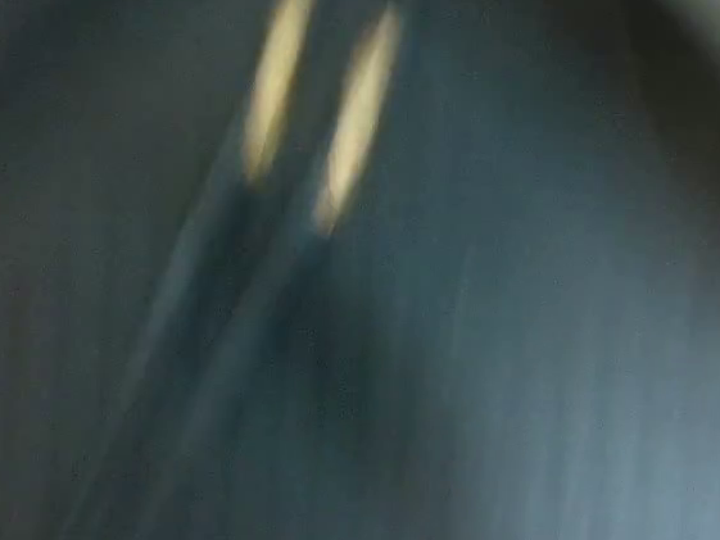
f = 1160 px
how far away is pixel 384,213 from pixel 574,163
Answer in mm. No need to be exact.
49 mm.
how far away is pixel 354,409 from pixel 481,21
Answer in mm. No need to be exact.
103 mm.
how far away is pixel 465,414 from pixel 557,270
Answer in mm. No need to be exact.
43 mm.
